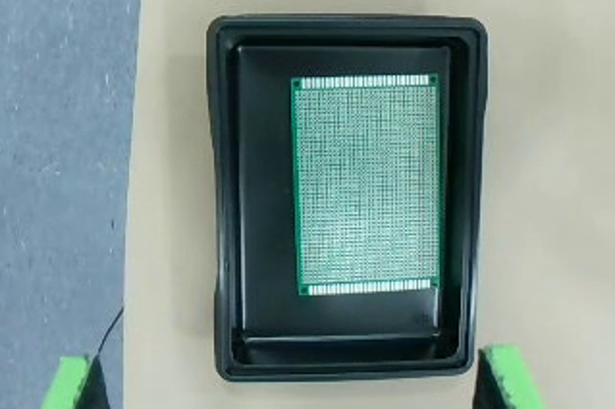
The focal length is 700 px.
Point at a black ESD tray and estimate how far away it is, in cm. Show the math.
Location: (276, 332)
Opposite edges: (346, 16), (346, 379)
Size in pixels = 379 - 16 = 363 px
Physical size ≈ 18.9 cm
Depth = focal length * physical size / size in pixels = 700 * 18.9 / 363 = 36.4 cm
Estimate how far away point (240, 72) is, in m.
0.358
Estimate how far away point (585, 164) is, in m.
0.380
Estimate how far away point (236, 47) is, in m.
0.342
